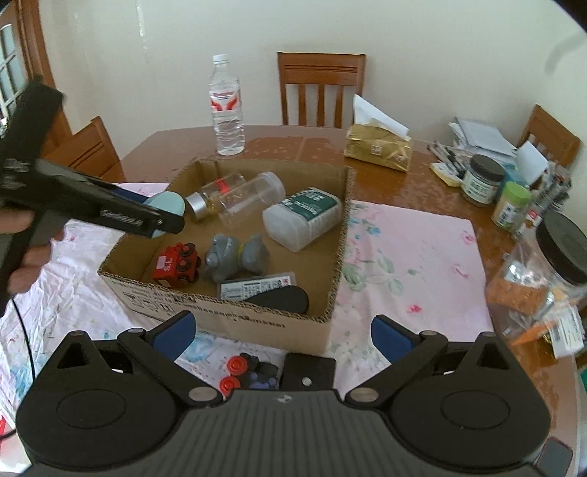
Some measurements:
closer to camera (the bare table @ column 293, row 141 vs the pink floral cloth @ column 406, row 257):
pink floral cloth
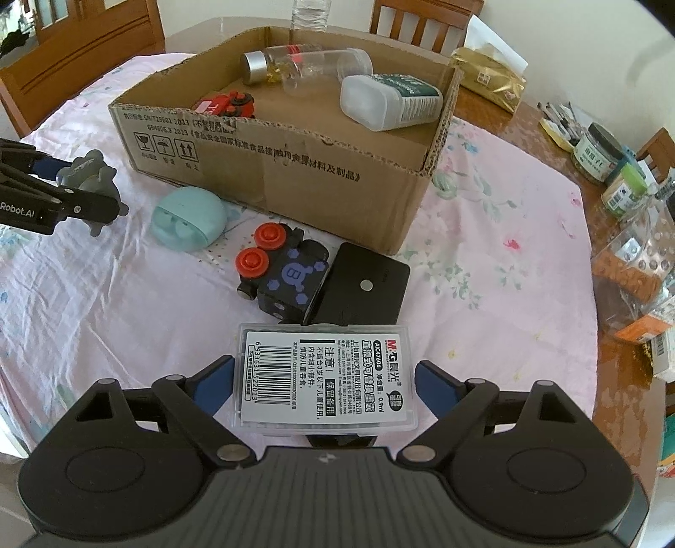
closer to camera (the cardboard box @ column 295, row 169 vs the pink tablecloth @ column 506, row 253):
cardboard box
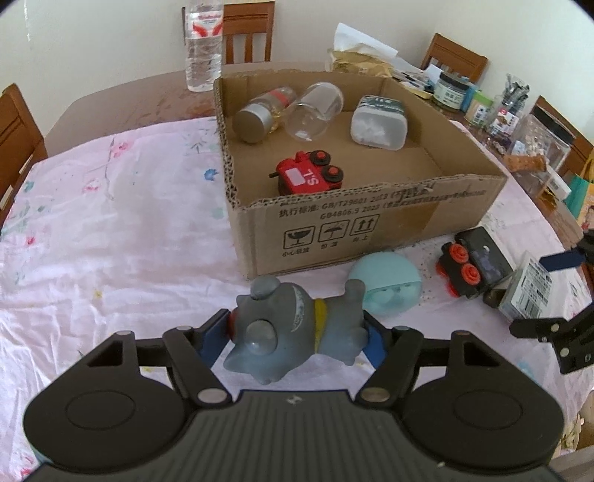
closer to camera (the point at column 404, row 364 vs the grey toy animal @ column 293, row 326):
point at column 404, row 364
